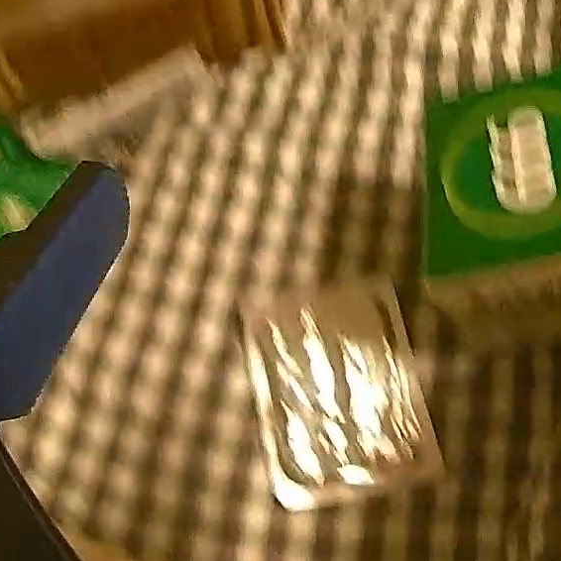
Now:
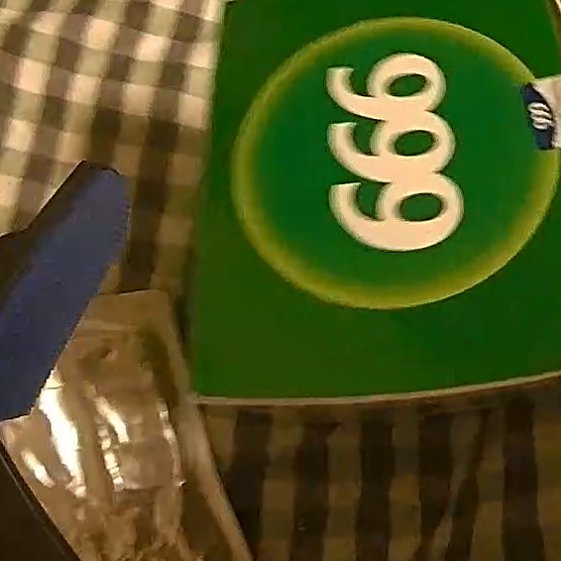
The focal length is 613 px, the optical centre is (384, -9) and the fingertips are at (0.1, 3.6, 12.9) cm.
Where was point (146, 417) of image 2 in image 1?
[377, 355]
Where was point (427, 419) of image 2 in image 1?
[556, 350]
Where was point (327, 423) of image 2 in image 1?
[491, 358]
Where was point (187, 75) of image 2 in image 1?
[396, 151]
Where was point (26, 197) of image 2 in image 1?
[293, 234]
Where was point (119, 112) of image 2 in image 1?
[354, 177]
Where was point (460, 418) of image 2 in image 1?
out of view
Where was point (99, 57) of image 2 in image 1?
[337, 144]
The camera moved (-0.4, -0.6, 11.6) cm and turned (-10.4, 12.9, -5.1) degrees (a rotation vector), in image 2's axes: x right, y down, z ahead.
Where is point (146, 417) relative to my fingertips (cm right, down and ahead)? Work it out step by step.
Same point in image 1: (377, 355)
Lens distortion: too large to triangulate
Estimated depth ≈ 12.4 cm
Right of the camera ≈ -6.3 cm
Down from the camera ≈ 11.2 cm
From the fingertips = (right, down, depth) − fingertips = (-6.3, 11.2, 12.4) − (0.1, 3.6, 12.9) = (-6.4, 7.6, -0.5) cm
If I closed now, would that point be between the fingertips? no
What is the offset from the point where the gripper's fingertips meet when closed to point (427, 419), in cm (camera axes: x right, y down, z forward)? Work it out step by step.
Same point in image 1: (556, 350)
Lens distortion: noticeable, but triangulation still works here
Corrected for the turn = (556, 350) rotated by (10.4, -12.9, 5.1) degrees = (382, 212)
Shift in y = 212 − 419 = -207 px
Pixels from centre = 212 − (-9) = 221 px
Depth = (focal length × move down − pixels from centre × move ahead) ÷ shift = (613 × (-0.6) − 221 × 11.6) ÷ (-207) = (-367.8 − 2563.6) ÷ (-207) = -2931.4 ÷ (-207) = 14.2 cm
Right of the camera ≈ 1.2 cm
Down from the camera ≈ 12.1 cm
From the fingertips = (right, down, depth) − fingertips = (1.2, 12.1, 14.2) − (0.1, 3.6, 12.9) = (1.1, 8.5, 1.3) cm
If I closed now, would that point be between the fingertips? no
